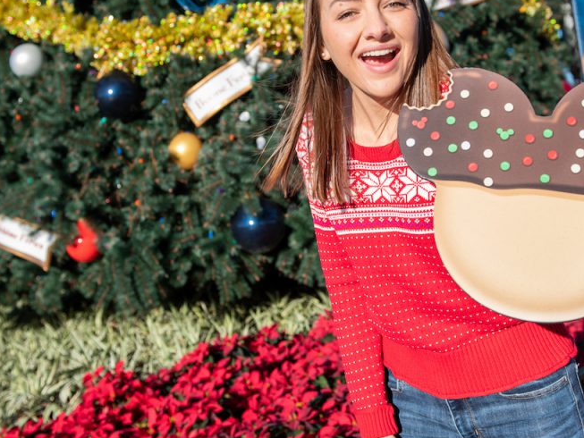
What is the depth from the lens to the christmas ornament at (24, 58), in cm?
442.6
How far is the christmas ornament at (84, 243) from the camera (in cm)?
410.5
